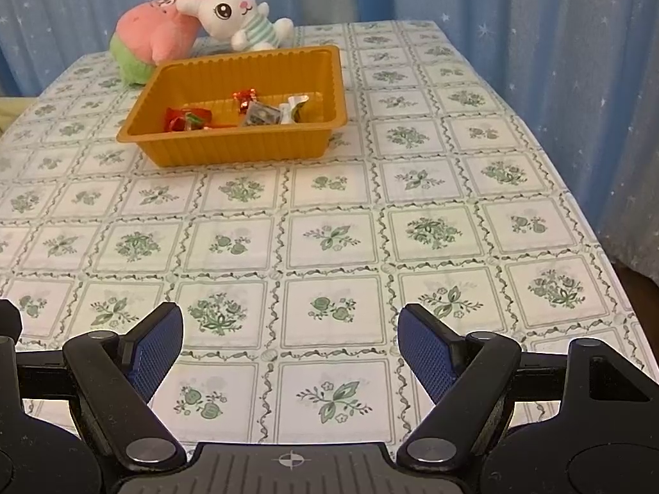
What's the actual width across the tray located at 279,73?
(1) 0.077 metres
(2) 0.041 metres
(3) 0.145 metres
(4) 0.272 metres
4
